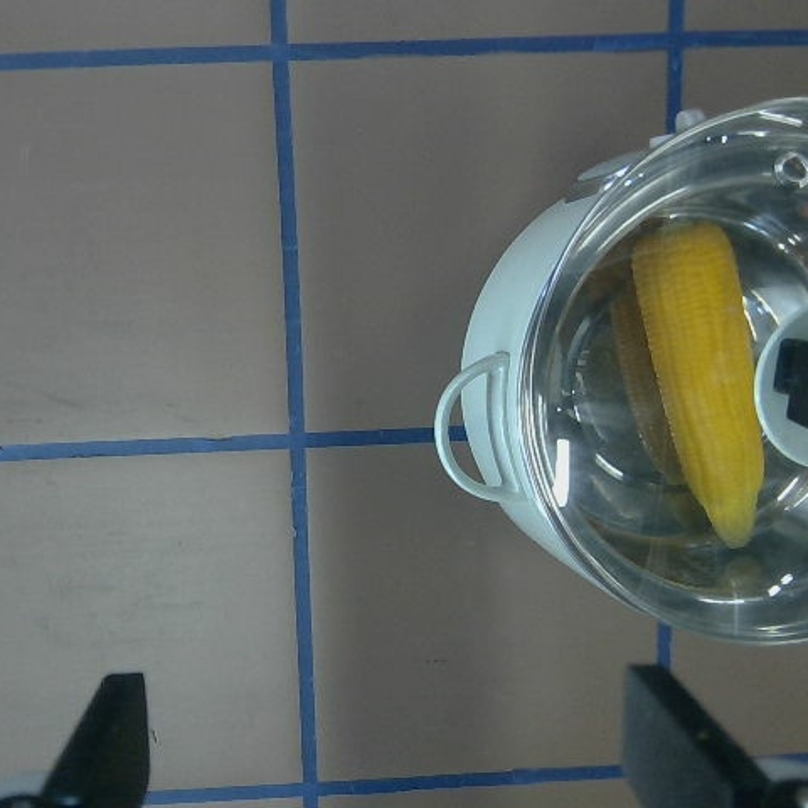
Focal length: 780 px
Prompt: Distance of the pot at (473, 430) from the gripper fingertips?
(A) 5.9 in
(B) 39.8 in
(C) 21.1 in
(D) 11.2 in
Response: D

